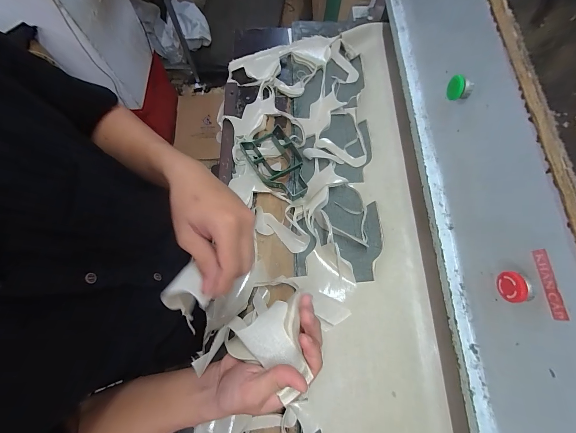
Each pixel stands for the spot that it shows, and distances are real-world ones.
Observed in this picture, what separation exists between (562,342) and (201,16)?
2628mm

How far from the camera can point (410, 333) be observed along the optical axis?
515 mm

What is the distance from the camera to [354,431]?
46.4 cm

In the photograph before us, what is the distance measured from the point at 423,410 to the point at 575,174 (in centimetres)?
45.1

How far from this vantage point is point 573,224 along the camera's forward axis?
0.273 m

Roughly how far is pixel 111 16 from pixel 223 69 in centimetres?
99.2

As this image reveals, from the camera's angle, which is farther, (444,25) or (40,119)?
(444,25)

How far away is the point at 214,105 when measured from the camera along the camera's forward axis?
1.934 m

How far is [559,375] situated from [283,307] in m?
0.325

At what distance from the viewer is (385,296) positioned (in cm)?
53.9

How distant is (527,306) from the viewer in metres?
0.332

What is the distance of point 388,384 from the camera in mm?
487

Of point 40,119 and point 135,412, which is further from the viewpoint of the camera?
point 135,412

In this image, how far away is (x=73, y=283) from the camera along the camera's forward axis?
245 millimetres

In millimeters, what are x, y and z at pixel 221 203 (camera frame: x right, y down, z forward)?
(-61, -12, 238)

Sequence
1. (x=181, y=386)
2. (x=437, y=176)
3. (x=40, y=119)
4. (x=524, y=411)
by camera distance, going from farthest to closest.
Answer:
(x=437, y=176) > (x=524, y=411) > (x=181, y=386) > (x=40, y=119)

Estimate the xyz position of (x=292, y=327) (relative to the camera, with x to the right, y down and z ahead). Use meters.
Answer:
(0.005, 0.118, 0.275)

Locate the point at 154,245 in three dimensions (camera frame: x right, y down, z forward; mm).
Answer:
(-176, 38, 338)

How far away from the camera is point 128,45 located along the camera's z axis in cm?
127.9

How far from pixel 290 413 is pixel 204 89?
7.392 feet

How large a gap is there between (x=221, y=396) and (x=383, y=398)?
14.46 inches

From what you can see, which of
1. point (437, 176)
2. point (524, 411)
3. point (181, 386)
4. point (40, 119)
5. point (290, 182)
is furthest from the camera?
point (290, 182)

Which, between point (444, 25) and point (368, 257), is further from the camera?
point (444, 25)
